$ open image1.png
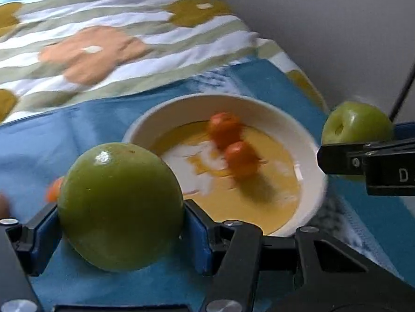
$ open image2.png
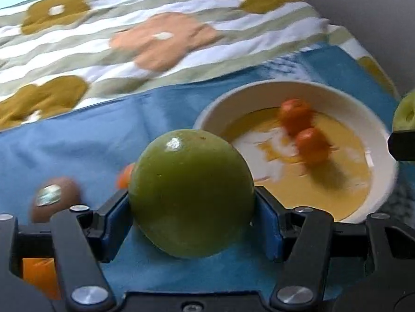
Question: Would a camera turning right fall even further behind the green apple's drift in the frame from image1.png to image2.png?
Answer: No

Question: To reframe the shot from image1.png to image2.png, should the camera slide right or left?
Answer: Left

